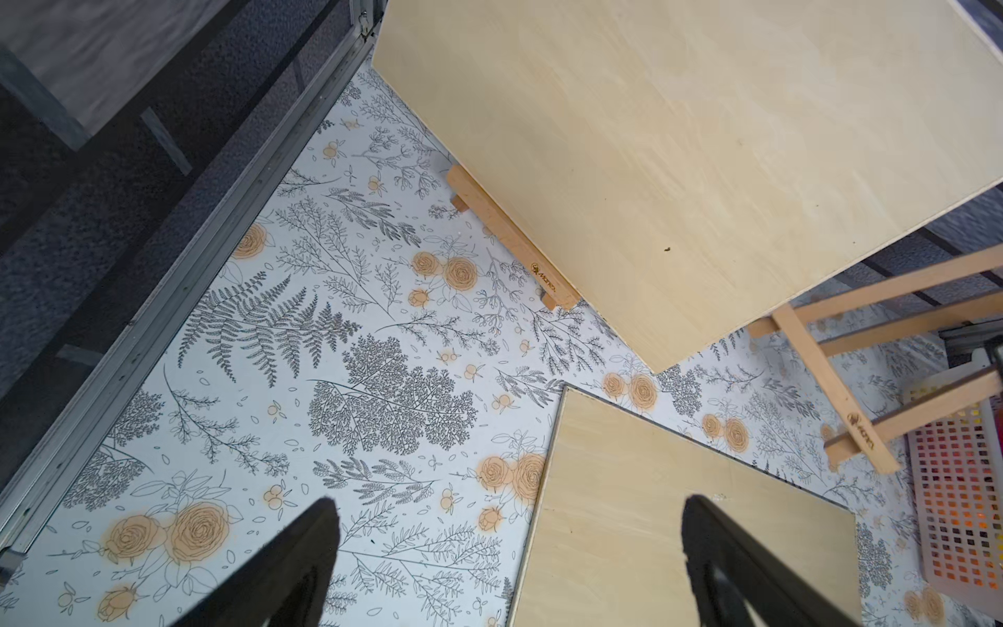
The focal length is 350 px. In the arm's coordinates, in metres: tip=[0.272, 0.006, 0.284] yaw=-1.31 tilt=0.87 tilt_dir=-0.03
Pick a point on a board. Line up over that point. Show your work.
Board: pixel (708, 149)
Where the gripper would land: (416, 468)
Offset right in the image ≈ 0.186 m
Offset up in the image ≈ 0.221 m
Image right, in the arm's axes = (cos(yaw), sin(yaw)) = (cos(-1.31), sin(-1.31)) = (0.258, -0.966)
Image up, in the arm's axes = (-sin(yaw), cos(yaw)) = (0.966, 0.258)
Move = offset right * image right + offset up * image up = 0.186 * (0.258, -0.966) + 0.221 * (0.966, 0.258) = (0.261, -0.123) m
Target = tip + move = (0.272, 0.006) + (0.261, -0.123) = (0.533, -0.117) m
Length of the move = sqrt(0.261^2 + (-0.123)^2) = 0.289 m
Lined up before the move (within 0.02 m)? 0.289 >= 0.02, so no
